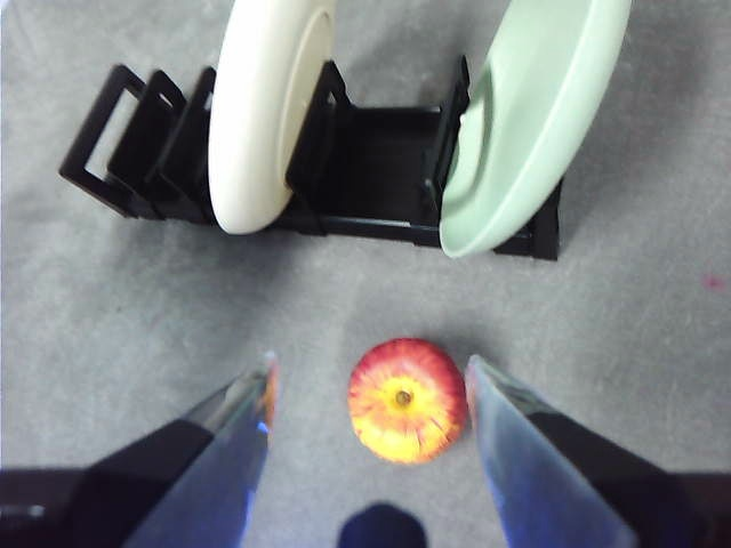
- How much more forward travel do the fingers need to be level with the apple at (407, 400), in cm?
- 12.8 cm.
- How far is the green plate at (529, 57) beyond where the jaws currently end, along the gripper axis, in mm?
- 254 mm.
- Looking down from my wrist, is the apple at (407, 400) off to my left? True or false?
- False.
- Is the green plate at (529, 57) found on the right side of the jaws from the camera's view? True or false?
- True.
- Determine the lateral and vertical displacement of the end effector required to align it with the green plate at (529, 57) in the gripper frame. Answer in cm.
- Right 10.3 cm, up 8.1 cm.
